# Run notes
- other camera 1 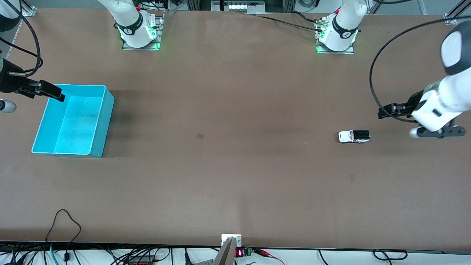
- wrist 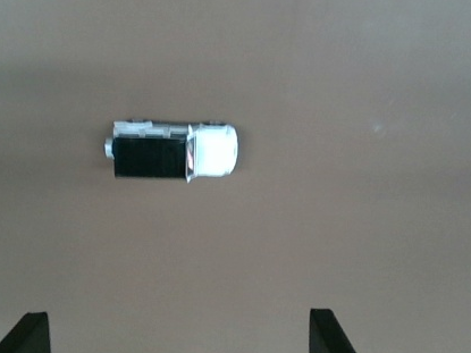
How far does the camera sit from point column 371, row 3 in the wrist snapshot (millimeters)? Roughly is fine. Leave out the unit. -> 430
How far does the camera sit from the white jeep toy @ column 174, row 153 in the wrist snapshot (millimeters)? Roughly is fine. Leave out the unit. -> 422
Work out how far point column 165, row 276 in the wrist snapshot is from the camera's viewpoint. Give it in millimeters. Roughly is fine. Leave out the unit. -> 522
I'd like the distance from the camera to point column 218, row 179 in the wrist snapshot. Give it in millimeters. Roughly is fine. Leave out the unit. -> 485
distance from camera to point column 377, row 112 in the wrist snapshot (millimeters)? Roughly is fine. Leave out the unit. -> 469
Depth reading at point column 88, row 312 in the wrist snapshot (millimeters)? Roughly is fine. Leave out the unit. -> 532
